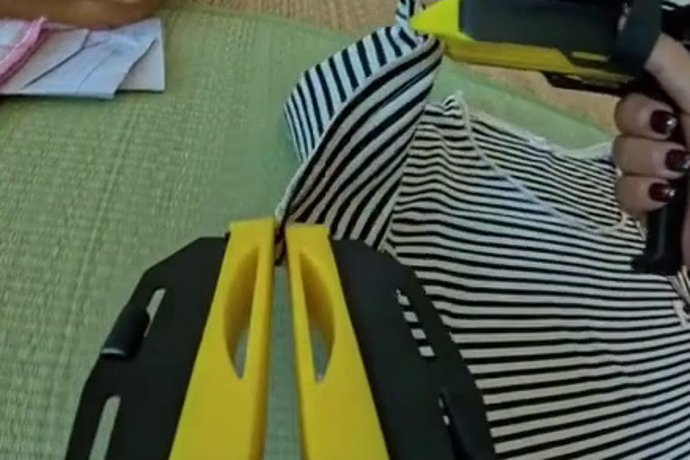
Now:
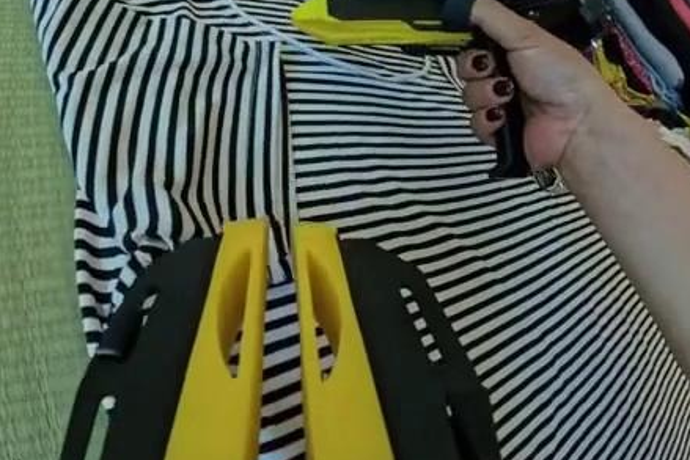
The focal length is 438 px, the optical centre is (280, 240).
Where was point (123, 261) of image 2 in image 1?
hidden
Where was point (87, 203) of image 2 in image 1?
hidden
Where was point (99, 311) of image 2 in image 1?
hidden
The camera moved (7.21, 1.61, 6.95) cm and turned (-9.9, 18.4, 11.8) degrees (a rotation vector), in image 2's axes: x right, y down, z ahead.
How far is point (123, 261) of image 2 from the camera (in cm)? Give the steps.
Same point in image 1: hidden, so can't triangulate
Estimated depth ~ 19.9 cm
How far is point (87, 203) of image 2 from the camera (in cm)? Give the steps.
Same point in image 1: hidden, so can't triangulate
Estimated depth ~ 20.6 cm
